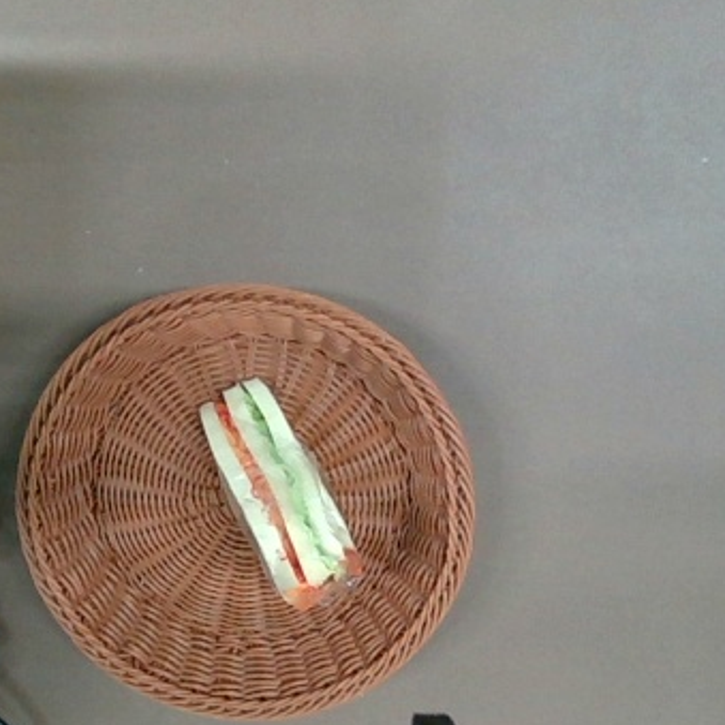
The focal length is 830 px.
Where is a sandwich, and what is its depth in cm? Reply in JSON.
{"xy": [279, 492], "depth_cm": 48.2}
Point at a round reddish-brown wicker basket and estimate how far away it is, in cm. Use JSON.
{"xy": [142, 561], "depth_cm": 58.1}
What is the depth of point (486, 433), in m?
0.567
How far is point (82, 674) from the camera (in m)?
0.619
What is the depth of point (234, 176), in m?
0.539
